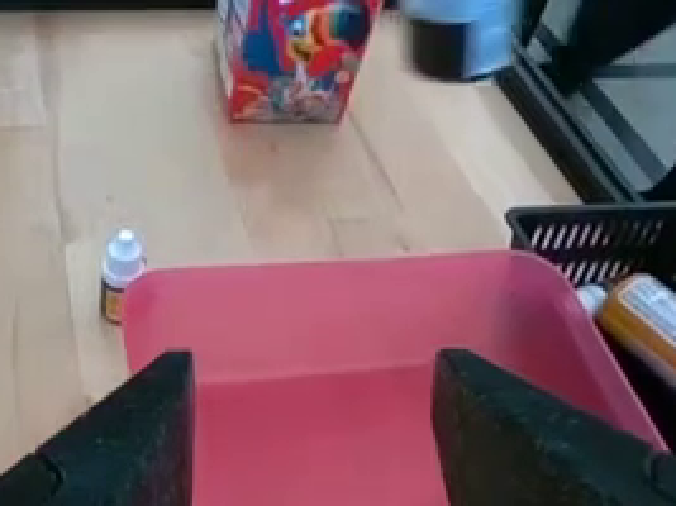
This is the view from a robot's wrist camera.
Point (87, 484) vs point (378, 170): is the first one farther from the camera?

No

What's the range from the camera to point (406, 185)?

18.8 inches

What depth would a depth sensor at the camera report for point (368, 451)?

13.9 inches

